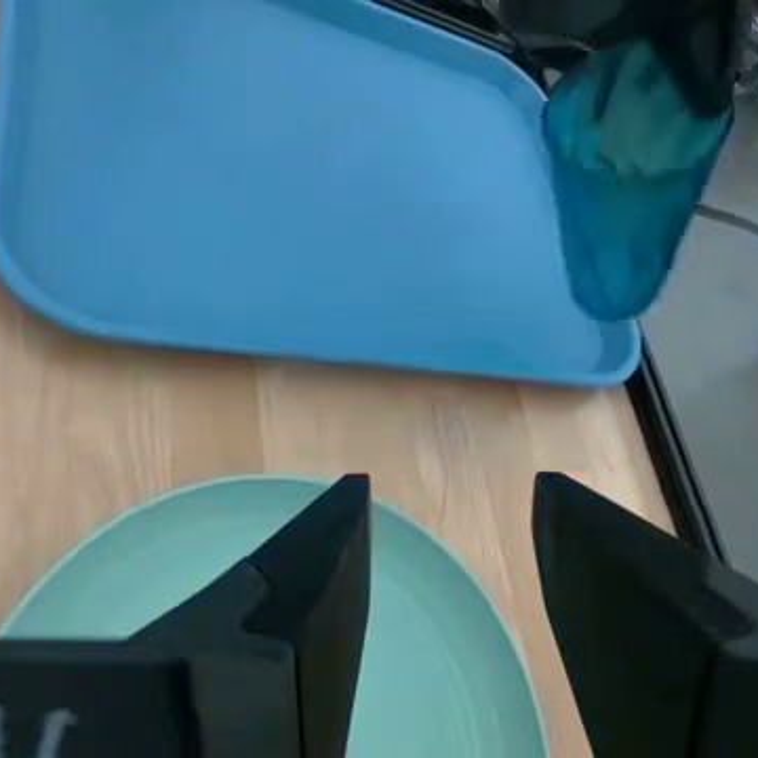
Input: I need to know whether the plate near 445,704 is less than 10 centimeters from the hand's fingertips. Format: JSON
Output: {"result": false}
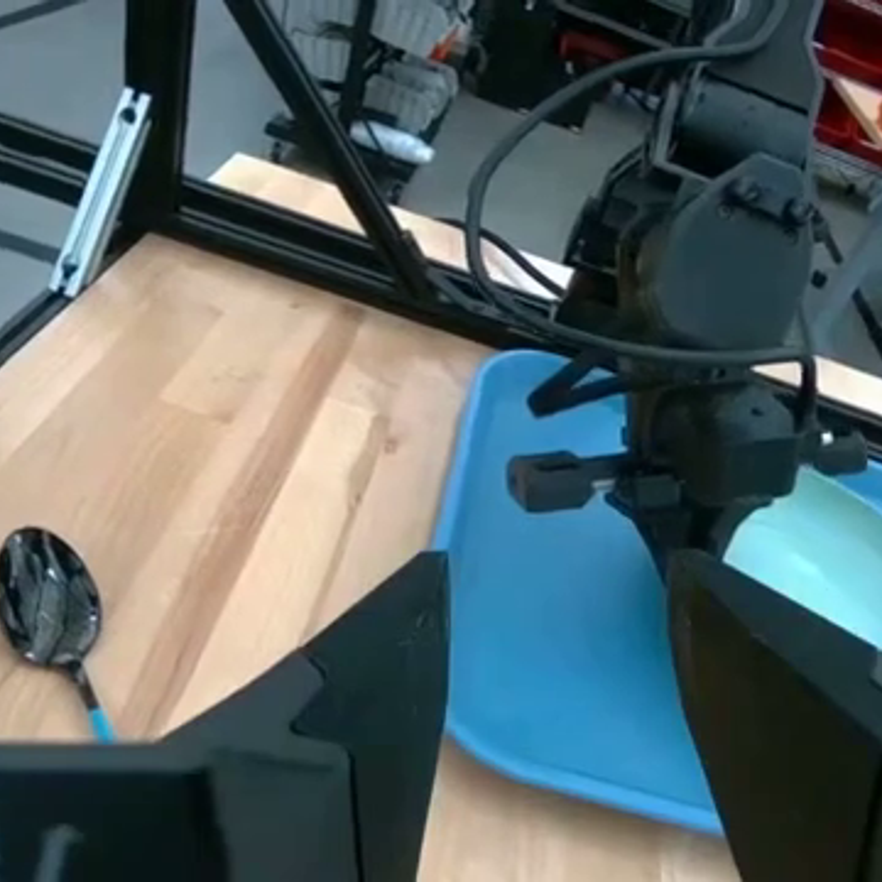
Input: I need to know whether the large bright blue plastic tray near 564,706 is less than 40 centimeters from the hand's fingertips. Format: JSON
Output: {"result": true}
